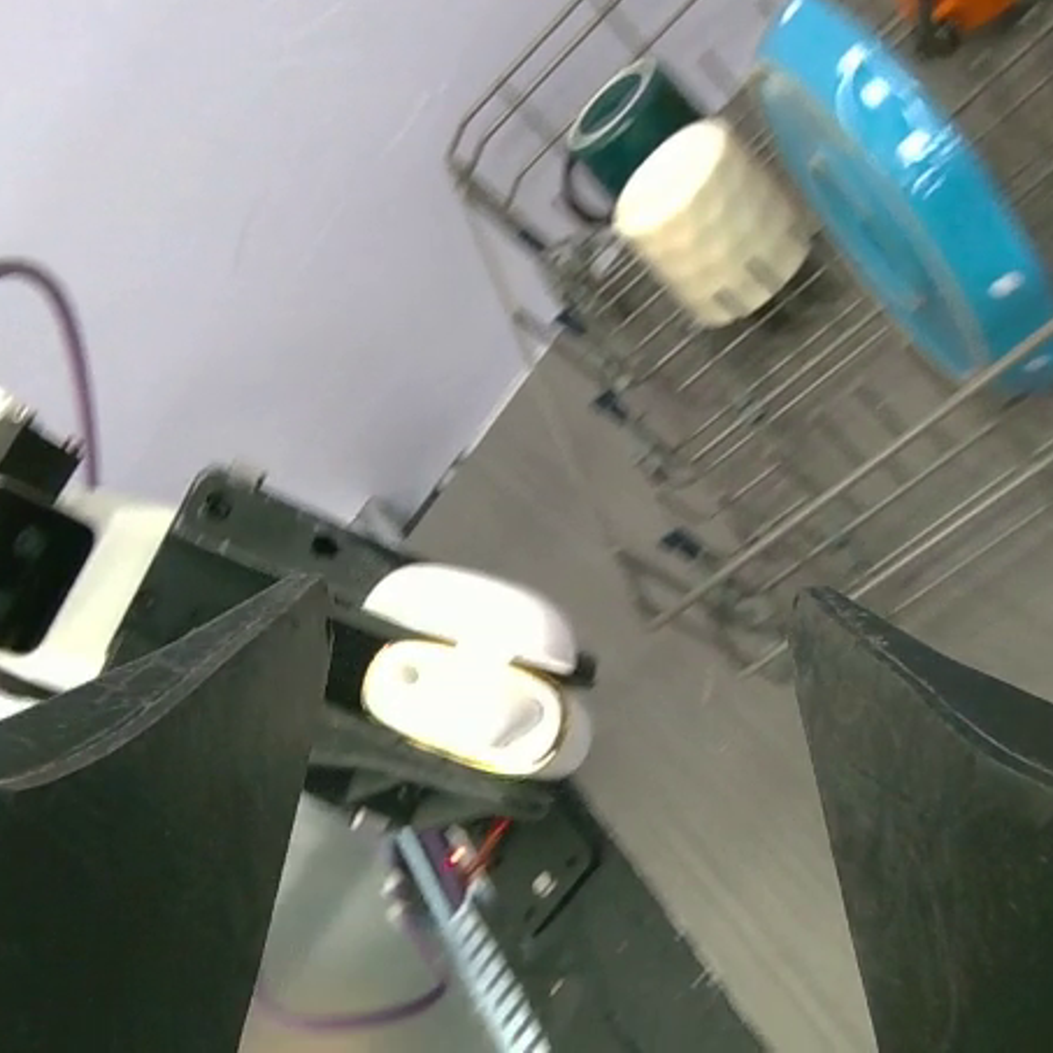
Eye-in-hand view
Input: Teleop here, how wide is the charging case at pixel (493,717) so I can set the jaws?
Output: Maybe 1.0 inches.
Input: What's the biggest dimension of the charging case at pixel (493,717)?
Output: It comes to about 2.1 inches.
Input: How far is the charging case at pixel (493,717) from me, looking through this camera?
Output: Close to 7.8 inches.
